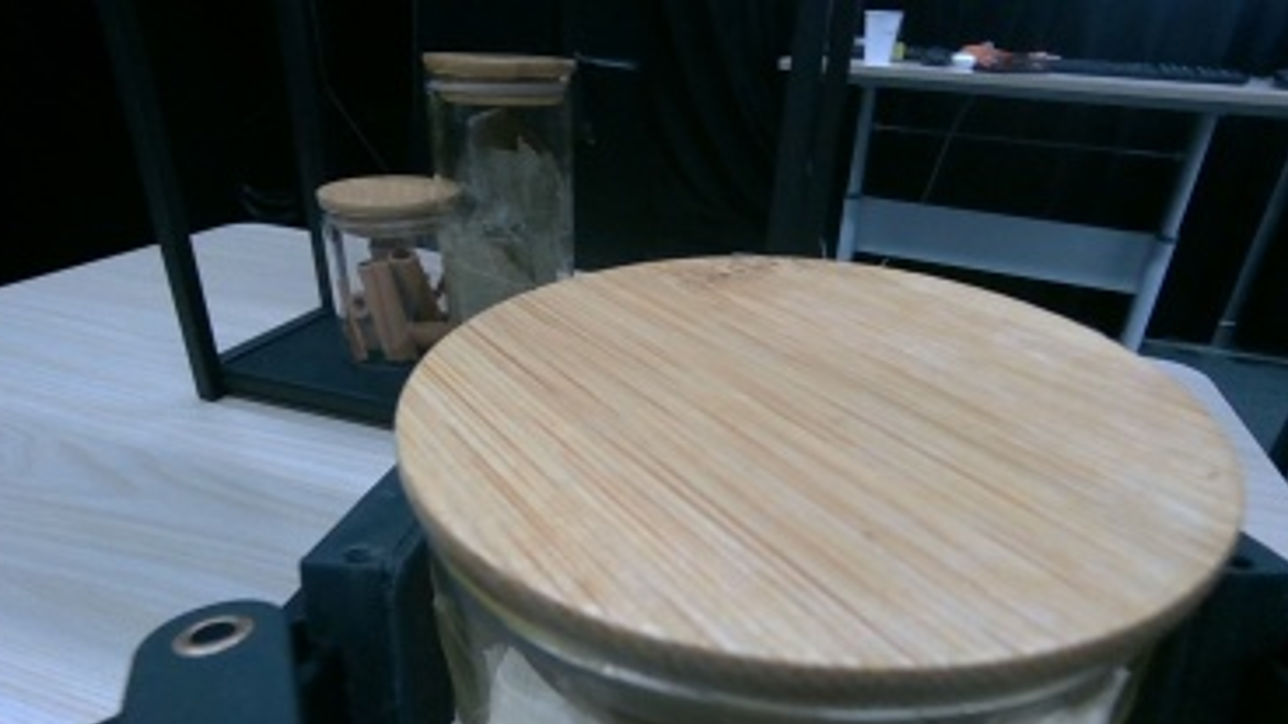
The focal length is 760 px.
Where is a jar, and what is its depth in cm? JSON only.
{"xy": [386, 208], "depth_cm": 36.2}
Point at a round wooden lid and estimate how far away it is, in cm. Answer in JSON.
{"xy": [796, 480], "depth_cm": 6.4}
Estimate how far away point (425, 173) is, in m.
1.778
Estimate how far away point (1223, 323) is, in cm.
203.5
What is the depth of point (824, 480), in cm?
6.4
